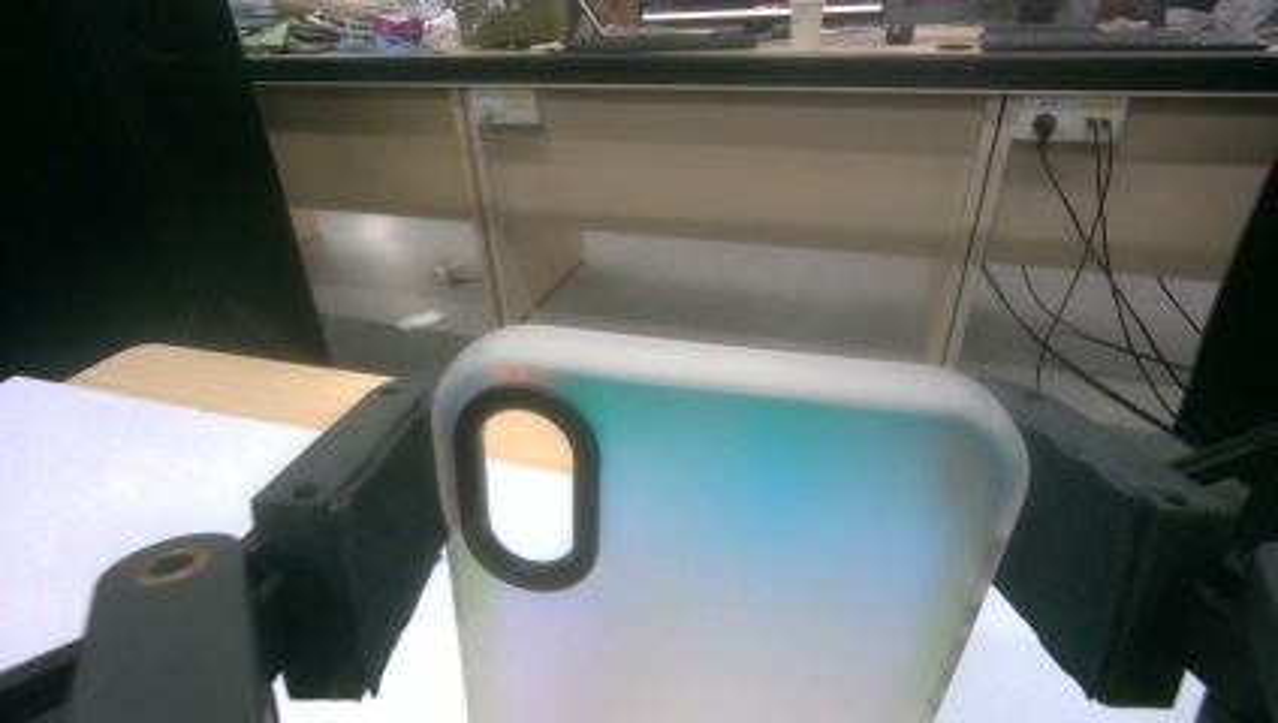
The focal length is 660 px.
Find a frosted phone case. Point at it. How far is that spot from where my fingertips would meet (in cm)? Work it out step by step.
Where the fingertips would meet: pixel (690, 400), depth ≈ 11.2 cm
Frosted phone case: pixel (806, 489), depth ≈ 7.7 cm
Forward = object depth - fingertip depth = 7.7 - 11.2 = -3.5 cm
Right of the fingertips ≈ 1.1 cm
Down from the fingertips ≈ 0.8 cm
Straight-line distance = √(forward² + right² + down²) = √((-3.5)² + 1.1² + 0.8²) = 3.8 cm
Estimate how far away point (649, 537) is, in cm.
8.2
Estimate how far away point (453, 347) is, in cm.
184.1
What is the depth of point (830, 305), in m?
1.994
